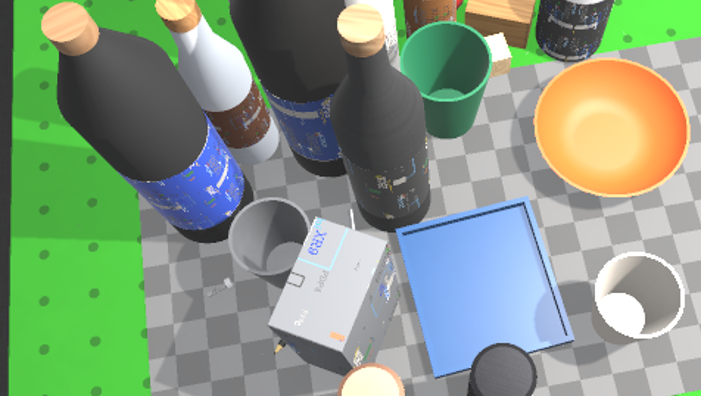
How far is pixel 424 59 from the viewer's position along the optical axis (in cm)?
77.3

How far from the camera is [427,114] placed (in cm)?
75.0

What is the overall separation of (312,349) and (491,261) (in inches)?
8.70

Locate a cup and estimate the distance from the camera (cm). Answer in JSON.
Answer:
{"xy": [448, 74], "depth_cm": 80.2}

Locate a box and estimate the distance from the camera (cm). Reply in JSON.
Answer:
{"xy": [337, 298], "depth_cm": 58.4}

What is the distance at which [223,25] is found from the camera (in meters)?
0.893

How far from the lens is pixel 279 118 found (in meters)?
0.720

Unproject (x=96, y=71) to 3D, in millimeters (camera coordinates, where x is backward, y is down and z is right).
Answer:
(-546, -84, -169)

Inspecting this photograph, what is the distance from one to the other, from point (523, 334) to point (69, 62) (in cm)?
44.8

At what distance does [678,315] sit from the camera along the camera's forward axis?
616 mm

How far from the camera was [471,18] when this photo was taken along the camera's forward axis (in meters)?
0.814

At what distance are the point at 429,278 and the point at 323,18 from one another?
284mm

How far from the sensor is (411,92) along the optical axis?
1.951 feet

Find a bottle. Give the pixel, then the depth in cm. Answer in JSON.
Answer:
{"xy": [292, 37], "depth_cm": 58.4}

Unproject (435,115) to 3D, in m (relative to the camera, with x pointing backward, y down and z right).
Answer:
(-0.744, -0.080, 0.084)

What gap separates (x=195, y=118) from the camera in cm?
63.2
